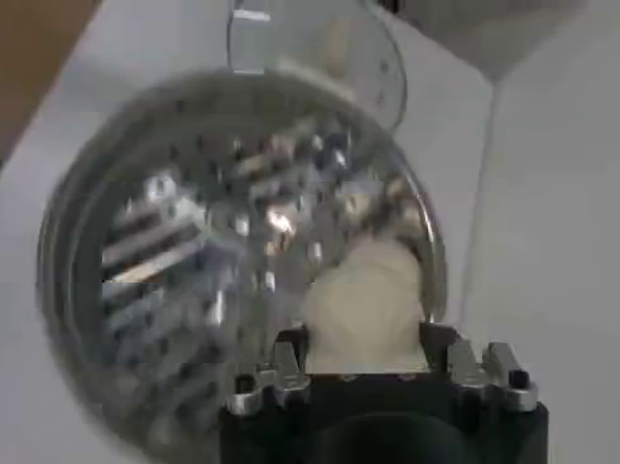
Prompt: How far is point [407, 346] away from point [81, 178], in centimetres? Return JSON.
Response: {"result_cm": 22.5}

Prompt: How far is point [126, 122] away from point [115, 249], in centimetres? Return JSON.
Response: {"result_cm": 9.9}

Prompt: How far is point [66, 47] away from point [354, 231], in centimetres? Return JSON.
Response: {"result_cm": 106.7}

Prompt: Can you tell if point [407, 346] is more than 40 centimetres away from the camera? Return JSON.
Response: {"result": false}

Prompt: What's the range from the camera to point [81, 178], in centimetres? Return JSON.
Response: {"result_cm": 27.8}

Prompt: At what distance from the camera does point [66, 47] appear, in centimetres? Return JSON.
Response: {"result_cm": 111.3}

